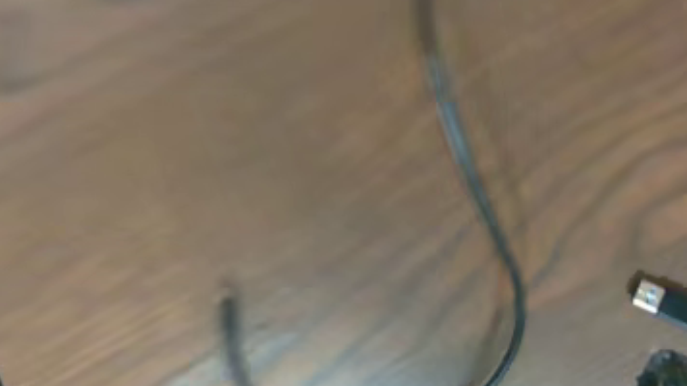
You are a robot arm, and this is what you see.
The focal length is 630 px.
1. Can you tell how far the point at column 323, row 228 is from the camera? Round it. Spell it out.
thirty-six centimetres
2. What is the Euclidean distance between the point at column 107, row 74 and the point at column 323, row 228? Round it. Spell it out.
sixteen centimetres
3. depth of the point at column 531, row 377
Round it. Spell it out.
thirty-four centimetres
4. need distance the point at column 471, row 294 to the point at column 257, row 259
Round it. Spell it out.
twelve centimetres
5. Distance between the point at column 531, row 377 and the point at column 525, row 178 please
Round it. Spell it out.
eleven centimetres
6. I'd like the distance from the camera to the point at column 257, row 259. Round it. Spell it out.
thirty-six centimetres
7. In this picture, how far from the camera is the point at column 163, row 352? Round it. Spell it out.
thirty-seven centimetres
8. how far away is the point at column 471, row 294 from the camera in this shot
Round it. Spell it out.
thirty-four centimetres
